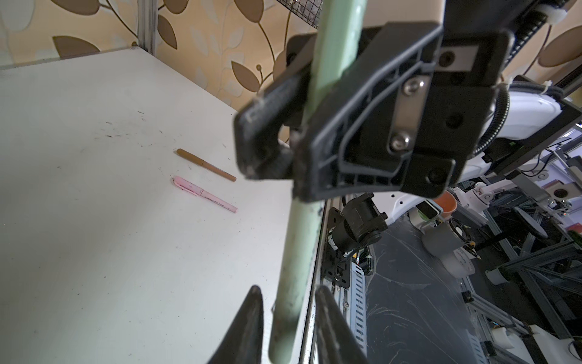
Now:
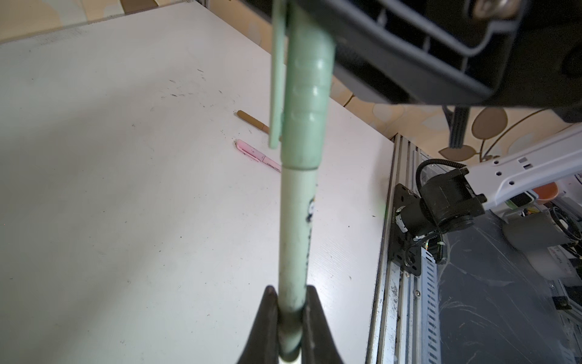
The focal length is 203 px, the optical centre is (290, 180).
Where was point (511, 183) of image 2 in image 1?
[401, 202]
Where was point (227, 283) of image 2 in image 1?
[154, 319]
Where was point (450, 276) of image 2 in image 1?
[377, 285]
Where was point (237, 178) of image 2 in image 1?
[173, 213]
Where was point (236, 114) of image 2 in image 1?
[176, 152]
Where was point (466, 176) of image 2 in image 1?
[372, 198]
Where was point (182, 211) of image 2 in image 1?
[109, 250]
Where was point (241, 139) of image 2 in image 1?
[179, 176]
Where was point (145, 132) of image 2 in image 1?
[71, 174]
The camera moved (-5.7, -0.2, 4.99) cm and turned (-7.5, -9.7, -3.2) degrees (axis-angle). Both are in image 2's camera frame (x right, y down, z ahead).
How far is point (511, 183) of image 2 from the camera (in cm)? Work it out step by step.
Match in image 1: (401, 202)
Lens distortion: small
With the camera's turn undone = (401, 202) rotated by (7.5, 9.7, 3.2) degrees = (449, 184)
Shift in x = 449 − 511 = -62 px
Pixels from centre = 449 − 290 = 159 px
Depth = (focal length × move right − pixels from centre × move ahead) / shift = (203 × (-5.7) − 159 × 4.99) / (-62) = (-1157.1 − 793.41) / (-62) = -1950.51 / (-62) = 31.5 cm
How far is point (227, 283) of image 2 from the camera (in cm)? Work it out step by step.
Match in image 1: (154, 319)
Lens distortion: small, but non-square pixels can throw off triangulation
Estimated depth ≈ 27.0 cm
